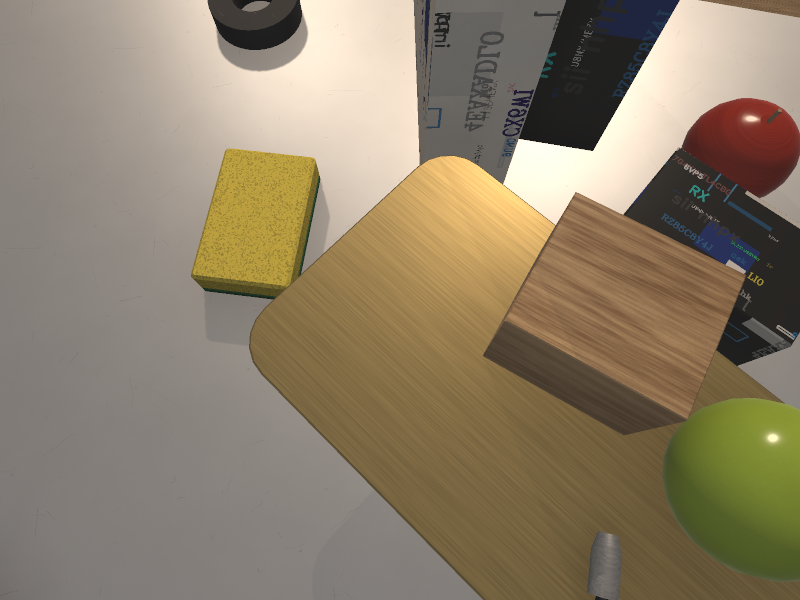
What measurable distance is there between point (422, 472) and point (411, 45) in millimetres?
328

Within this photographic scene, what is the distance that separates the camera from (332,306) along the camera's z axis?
26.2 cm

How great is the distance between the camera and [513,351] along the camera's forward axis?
0.224 m

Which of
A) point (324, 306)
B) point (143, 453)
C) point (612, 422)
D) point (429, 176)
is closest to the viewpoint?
point (612, 422)

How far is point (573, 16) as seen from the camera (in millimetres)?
284

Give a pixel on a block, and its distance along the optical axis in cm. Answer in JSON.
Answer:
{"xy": [617, 319], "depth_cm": 19.9}

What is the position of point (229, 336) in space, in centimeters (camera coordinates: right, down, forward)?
(-10.8, 2.3, 33.8)

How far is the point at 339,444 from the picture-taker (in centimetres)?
24.0

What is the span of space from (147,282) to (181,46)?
0.646 feet

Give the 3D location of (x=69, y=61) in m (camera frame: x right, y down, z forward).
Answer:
(-0.254, -0.183, 0.410)

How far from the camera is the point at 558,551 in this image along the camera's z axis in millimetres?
225

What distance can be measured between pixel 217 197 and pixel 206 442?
0.153 meters

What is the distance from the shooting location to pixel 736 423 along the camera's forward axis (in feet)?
0.636

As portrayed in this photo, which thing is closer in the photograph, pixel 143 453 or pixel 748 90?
pixel 143 453

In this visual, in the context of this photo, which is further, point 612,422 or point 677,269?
point 612,422

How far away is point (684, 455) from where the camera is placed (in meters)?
0.202

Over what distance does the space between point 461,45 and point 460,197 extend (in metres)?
0.074

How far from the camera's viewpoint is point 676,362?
0.194 m
